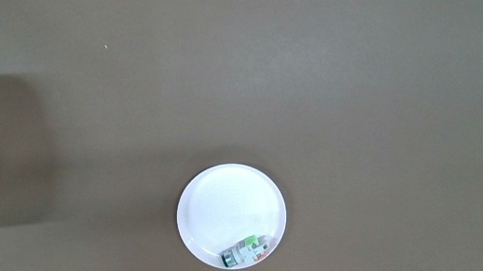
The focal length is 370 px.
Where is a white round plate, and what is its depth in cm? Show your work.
Position in the image: (231, 203)
Edge pixels: (179, 230), (282, 199)
Span in pixels = √((282 − 179)² + (230 − 199)²) = 108 px
Actual span ≈ 18.4 cm
Depth = focal length × actual span ÷ span in pixels = 370 × 18.4 ÷ 108 = 63.0 cm
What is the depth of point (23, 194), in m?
0.629
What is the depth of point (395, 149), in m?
0.618
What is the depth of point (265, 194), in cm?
62.4
